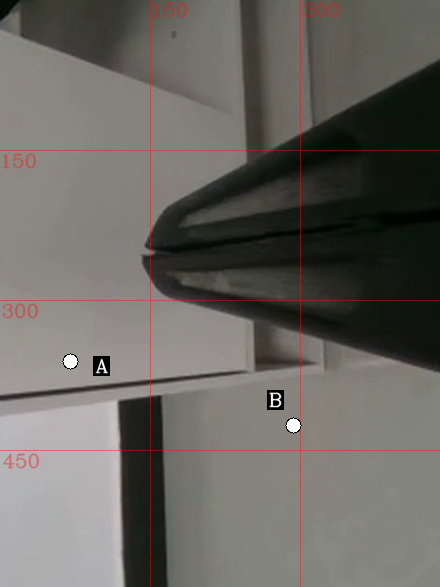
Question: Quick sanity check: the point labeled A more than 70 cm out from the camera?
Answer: nope

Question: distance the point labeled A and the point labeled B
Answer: 36.1 cm

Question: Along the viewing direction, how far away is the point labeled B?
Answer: Depth: 71.4 cm.

